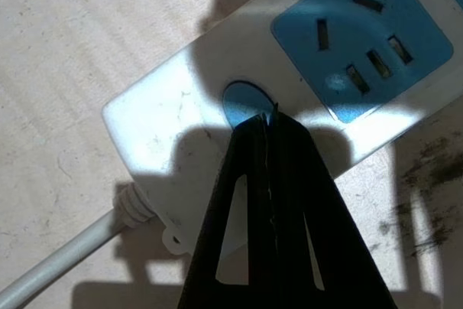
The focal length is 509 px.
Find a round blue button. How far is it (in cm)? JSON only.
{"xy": [242, 99], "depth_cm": 14.4}
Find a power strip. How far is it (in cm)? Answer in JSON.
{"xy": [163, 114], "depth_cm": 14.6}
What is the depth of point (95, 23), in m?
0.196
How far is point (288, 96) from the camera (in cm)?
14.4
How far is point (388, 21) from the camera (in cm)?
14.7
